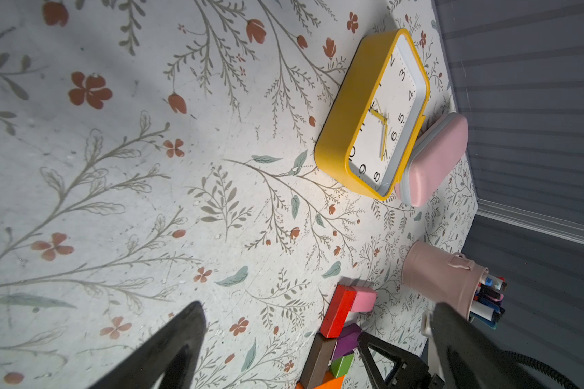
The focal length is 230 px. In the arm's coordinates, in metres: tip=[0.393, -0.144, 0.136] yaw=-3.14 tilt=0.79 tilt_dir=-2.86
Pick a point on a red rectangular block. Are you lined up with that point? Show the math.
Red rectangular block: at (342, 301)
Spot straight below the gripper: (214, 224)
Offset right in the picture ≈ 0.133 m
Offset up in the picture ≈ -0.137 m
Picture right, in the arm's axes = (cos(yaw), sin(yaw)) = (cos(-3.14), sin(-3.14)) = (-1.000, -0.002)
Picture up, in the arm's axes = (-sin(yaw), cos(yaw)) = (0.002, -1.000)
Move = offset right * picture right + offset up * picture up = 0.133 * (-1.000, -0.002) + (-0.137) * (0.002, -1.000) = (-0.133, 0.137) m
Goal = tip + move = (0.393, -0.144) + (-0.133, 0.137) = (0.260, -0.007) m
Length of the move = sqrt((-0.133)^2 + 0.137^2) = 0.191 m
Lined up (within 0.02 m)? 0.191 >= 0.02, so no
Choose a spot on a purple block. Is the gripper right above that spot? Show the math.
Purple block: at (346, 341)
Spot straight below the gripper: (214, 224)
Offset right in the picture ≈ 0.147 m
Offset up in the picture ≈ -0.208 m
Picture right, in the arm's axes = (cos(yaw), sin(yaw)) = (cos(-3.14), sin(-3.14)) = (-1.000, -0.002)
Picture up, in the arm's axes = (-sin(yaw), cos(yaw)) = (0.002, -1.000)
Move = offset right * picture right + offset up * picture up = 0.147 * (-1.000, -0.002) + (-0.208) * (0.002, -1.000) = (-0.147, 0.208) m
Goal = tip + move = (0.393, -0.144) + (-0.147, 0.208) = (0.246, 0.064) m
Length of the move = sqrt((-0.147)^2 + 0.208^2) = 0.255 m
Lined up (within 0.02 m)? 0.255 >= 0.02, so no
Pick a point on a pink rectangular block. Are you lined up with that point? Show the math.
Pink rectangular block: at (367, 296)
Spot straight below the gripper: (214, 224)
Offset right in the picture ≈ 0.185 m
Offset up in the picture ≈ -0.158 m
Picture right, in the arm's axes = (cos(yaw), sin(yaw)) = (cos(-3.14), sin(-3.14)) = (-1.000, -0.002)
Picture up, in the arm's axes = (-sin(yaw), cos(yaw)) = (0.002, -1.000)
Move = offset right * picture right + offset up * picture up = 0.185 * (-1.000, -0.002) + (-0.158) * (0.002, -1.000) = (-0.185, 0.158) m
Goal = tip + move = (0.393, -0.144) + (-0.185, 0.158) = (0.208, 0.014) m
Length of the move = sqrt((-0.185)^2 + 0.158^2) = 0.243 m
Lined up (within 0.02 m)? 0.243 >= 0.02, so no
